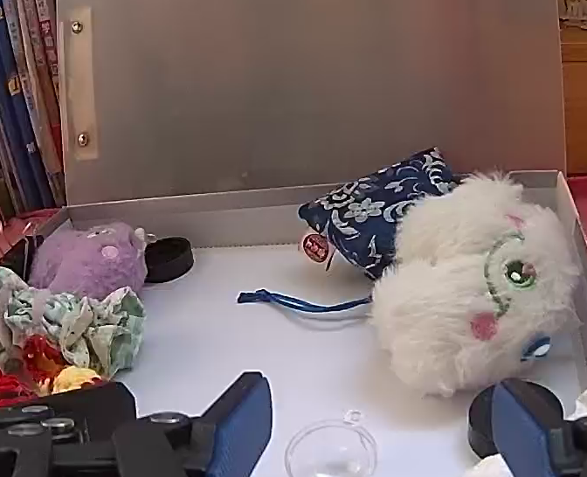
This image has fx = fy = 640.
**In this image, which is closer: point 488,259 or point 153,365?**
point 488,259

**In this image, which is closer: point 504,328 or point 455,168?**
point 504,328

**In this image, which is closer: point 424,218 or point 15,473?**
point 15,473

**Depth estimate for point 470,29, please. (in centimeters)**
32.2

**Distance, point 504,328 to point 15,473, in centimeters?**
17.8

